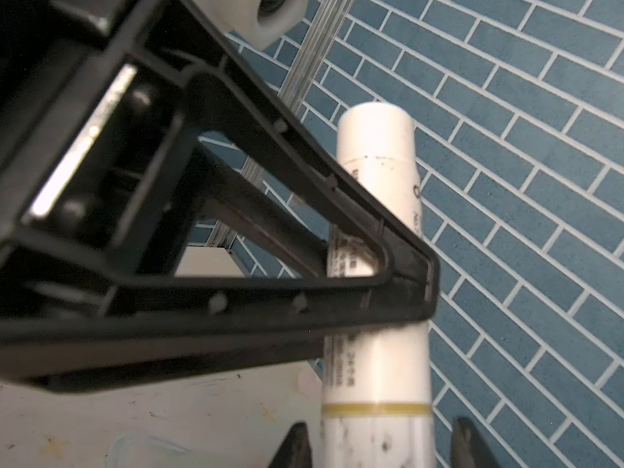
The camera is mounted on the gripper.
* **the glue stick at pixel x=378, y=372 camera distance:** 0.083 m.
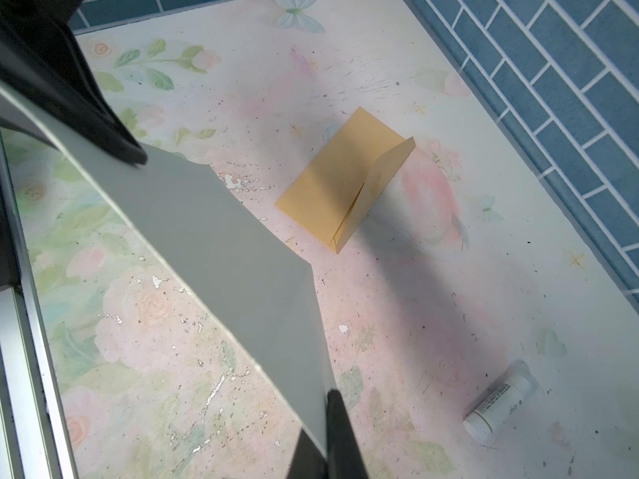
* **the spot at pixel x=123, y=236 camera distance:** 0.349 m.
